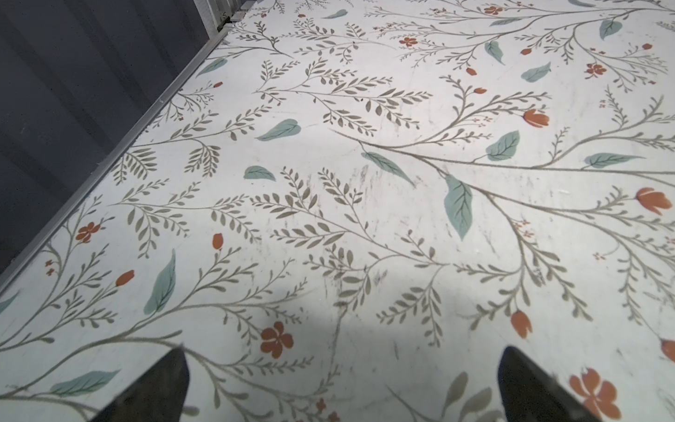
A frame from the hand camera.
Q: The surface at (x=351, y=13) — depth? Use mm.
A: 313
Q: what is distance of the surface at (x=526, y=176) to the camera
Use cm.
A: 17.8
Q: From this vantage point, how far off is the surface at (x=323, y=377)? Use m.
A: 0.137
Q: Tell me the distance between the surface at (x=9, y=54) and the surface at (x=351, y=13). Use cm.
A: 28.2
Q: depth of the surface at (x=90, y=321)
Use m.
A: 0.162
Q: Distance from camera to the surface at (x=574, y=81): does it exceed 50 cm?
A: No
